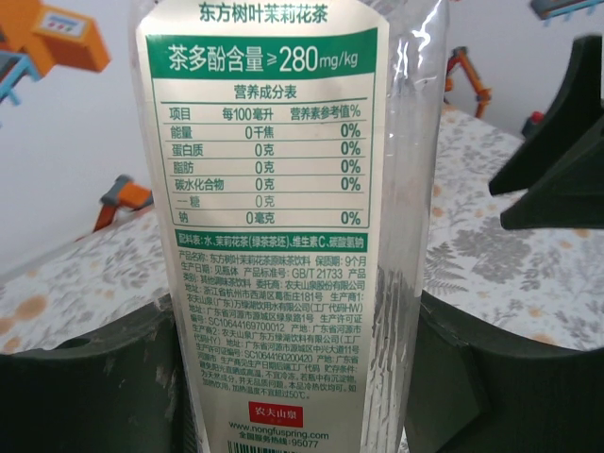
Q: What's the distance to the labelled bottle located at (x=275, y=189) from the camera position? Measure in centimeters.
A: 6.9
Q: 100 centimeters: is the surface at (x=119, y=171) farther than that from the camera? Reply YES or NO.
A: NO.
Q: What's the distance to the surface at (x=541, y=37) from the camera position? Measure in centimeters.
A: 68.9
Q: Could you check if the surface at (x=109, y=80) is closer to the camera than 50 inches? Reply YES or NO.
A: YES.
